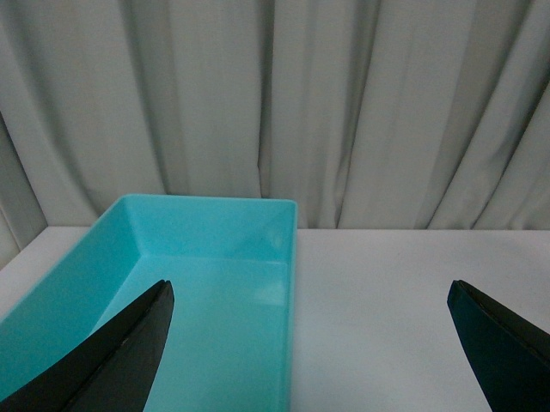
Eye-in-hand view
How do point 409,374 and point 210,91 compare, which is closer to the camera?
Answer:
Point 409,374 is closer.
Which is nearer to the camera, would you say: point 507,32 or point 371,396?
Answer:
It's point 371,396.
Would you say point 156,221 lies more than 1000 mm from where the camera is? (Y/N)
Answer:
N.
